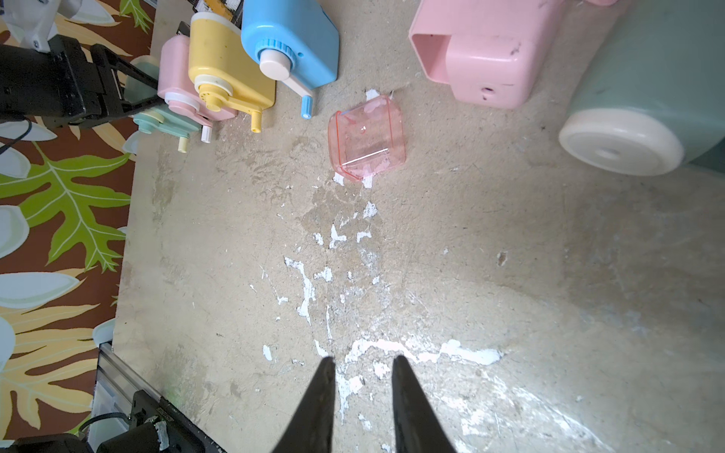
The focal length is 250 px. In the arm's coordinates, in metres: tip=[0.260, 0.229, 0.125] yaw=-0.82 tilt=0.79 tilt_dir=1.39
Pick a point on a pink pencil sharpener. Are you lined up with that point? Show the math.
Pink pencil sharpener: pixel (486, 58)
Where the gripper would land if it went straight down: (441, 317)
Offset right in the picture ≈ 0.045 m
Offset up in the picture ≈ 0.144 m
Picture right, in the arm's axes = (cos(yaw), sin(yaw)) = (cos(-0.82), sin(-0.82)) = (0.682, -0.731)
Picture up, in the arm's axes = (-sin(yaw), cos(yaw)) = (0.731, 0.682)
Move = offset right · picture right + offset up · picture up = 0.045 · (0.682, -0.731) + 0.144 · (0.731, 0.682) = (0.136, 0.065) m
New position = tip + move = (0.260, 0.229) + (0.136, 0.065) = (0.396, 0.294) m
Distance to move = √(0.136² + 0.065²) = 0.151 m
Lined up (within 0.02 m)? 0.151 ≥ 0.02, so no
